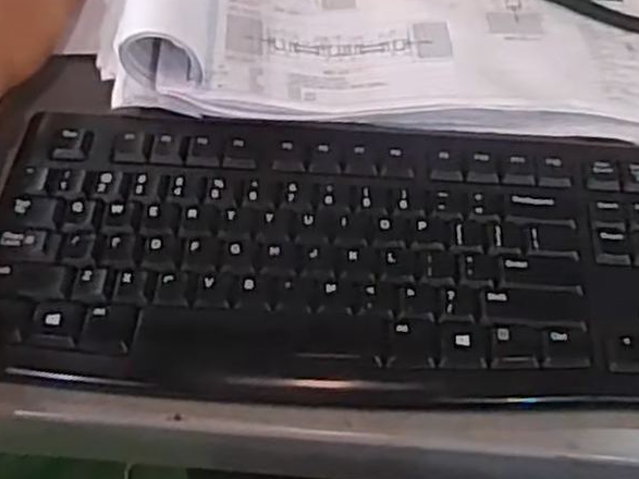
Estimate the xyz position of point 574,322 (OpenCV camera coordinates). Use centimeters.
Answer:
(11.9, 3.9, 38.1)

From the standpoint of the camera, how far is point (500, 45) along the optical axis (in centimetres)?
46.9

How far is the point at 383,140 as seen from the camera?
0.441 meters

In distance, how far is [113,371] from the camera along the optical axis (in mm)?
384

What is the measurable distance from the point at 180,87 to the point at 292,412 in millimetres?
169

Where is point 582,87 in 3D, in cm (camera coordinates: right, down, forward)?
(14.7, -8.5, 45.2)

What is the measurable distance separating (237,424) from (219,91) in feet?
0.543

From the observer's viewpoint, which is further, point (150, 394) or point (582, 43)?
point (582, 43)

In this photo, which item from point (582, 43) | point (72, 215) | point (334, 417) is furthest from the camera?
point (582, 43)

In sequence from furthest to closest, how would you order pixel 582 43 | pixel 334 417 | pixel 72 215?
pixel 582 43 > pixel 72 215 > pixel 334 417

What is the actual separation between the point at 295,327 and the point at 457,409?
82mm

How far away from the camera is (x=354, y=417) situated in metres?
0.378

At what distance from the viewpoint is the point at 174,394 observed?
1.259 ft

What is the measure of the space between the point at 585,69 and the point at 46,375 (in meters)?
0.324

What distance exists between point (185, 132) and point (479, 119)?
0.159 metres

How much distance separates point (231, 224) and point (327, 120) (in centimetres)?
7.9

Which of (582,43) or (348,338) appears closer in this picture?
(348,338)

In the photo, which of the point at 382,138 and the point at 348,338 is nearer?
the point at 348,338

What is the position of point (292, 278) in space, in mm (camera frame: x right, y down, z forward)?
(-12, 18, 397)

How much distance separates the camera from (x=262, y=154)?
0.438 metres

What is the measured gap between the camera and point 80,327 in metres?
0.389

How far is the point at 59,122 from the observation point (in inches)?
18.15

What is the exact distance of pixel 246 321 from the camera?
0.389 meters
